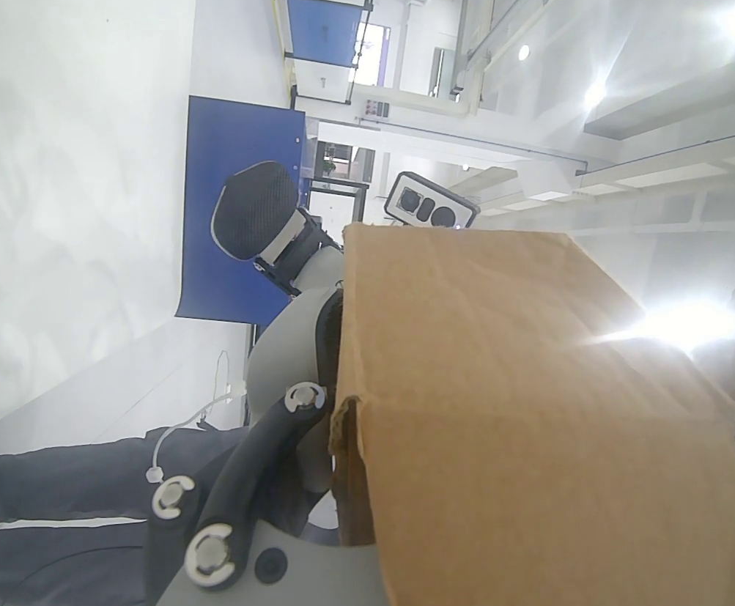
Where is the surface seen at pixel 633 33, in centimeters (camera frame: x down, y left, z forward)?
(-307.7, -303.4, 396.4)

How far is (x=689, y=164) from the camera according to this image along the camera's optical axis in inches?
152.85

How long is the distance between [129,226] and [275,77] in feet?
16.160

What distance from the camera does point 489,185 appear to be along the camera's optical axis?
673.2 centimetres

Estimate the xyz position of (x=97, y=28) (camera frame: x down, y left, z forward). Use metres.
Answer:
(-0.253, 0.247, 0.301)

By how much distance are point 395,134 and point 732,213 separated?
439.3 centimetres

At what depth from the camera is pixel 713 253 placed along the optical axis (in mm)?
4082

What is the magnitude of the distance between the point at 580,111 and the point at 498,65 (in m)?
1.766

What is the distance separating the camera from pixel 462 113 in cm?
565.1

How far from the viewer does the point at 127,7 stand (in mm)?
341

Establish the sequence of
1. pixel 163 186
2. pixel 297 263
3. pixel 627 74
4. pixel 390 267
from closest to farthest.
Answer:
pixel 390 267 → pixel 297 263 → pixel 163 186 → pixel 627 74

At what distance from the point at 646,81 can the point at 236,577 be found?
5717 millimetres

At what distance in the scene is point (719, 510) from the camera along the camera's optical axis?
0.061m

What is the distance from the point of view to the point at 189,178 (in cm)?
57.8

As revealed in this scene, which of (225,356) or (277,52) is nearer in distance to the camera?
(225,356)

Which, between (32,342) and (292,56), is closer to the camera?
(32,342)

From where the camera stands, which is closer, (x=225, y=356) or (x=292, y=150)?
(x=292, y=150)

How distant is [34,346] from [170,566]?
0.305m

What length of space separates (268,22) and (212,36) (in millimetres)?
1851

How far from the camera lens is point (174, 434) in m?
0.835

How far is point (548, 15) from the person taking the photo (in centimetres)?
487.1

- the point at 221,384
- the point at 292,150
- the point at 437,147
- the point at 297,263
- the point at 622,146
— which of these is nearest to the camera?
the point at 297,263

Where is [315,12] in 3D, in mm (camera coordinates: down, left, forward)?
(-3236, 577, 3909)
